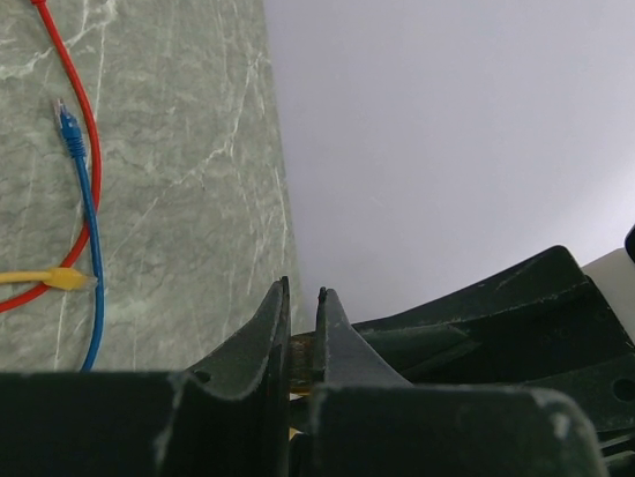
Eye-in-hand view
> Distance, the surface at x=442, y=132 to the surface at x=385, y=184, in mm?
approximately 119 millimeters
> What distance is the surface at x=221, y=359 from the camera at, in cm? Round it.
approximately 9 centimeters
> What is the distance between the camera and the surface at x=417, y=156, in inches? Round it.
approximately 28 inches
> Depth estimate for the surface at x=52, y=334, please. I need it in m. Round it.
approximately 0.31 meters
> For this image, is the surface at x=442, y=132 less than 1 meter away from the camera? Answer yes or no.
yes
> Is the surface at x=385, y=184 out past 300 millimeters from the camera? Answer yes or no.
yes
